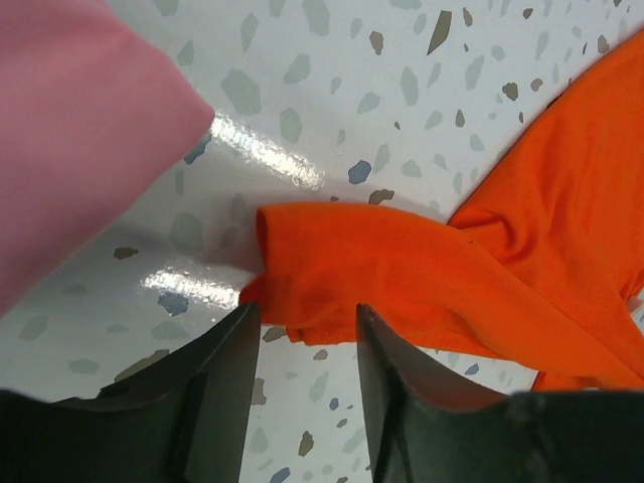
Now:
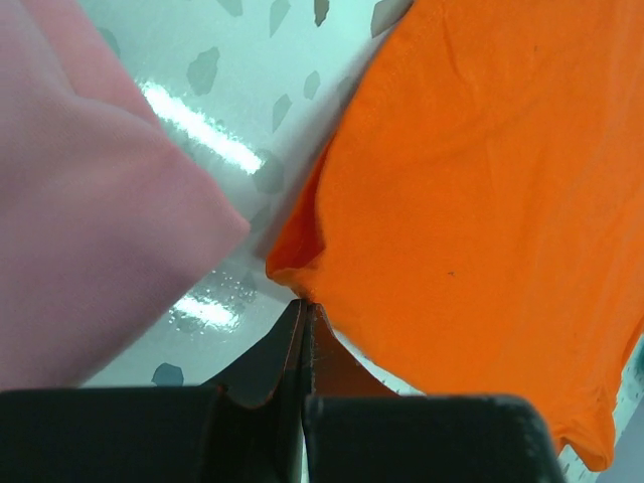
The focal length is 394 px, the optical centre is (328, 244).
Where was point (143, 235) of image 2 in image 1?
[109, 113]
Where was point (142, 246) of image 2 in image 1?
[109, 122]
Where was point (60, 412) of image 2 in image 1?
on the gripper
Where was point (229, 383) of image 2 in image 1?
on the gripper
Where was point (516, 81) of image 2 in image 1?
out of view
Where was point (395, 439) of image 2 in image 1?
on the gripper
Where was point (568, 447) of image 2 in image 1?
hidden
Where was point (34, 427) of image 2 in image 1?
on the gripper
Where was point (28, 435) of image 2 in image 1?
on the gripper
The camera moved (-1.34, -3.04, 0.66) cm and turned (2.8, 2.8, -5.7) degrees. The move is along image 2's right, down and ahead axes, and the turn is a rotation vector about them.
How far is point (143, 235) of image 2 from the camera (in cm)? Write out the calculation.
In image 1: (109, 113)
Lens distortion: small
Without the rotation = (109, 113) rotated by (-2.8, -2.8, 5.7) degrees = (100, 109)
Disparity in y = 109 − 235 = -126 px
Pixels from centre = 109 − 244 = -135 px
Depth = (focal length × move down − pixels from centre × move ahead) / disparity = (394 × (-3.04) − (-135) × 0.66) / (-126) = (-1197.76 − (-89.1)) / (-126) = -1108.66 / (-126) = 8.8 cm
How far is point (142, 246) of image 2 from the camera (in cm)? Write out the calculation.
In image 1: (109, 122)
Lens distortion: small
Without the rotation = (109, 122) rotated by (-2.8, -2.8, 5.7) degrees = (99, 117)
Disparity in y = 117 − 246 = -129 px
Pixels from centre = 117 − 244 = -127 px
Depth = (focal length × move down − pixels from centre × move ahead) / disparity = (394 × (-3.04) − (-127) × 0.66) / (-129) = (-1197.76 − (-83.82)) / (-129) = -1113.94 / (-129) = 8.6 cm
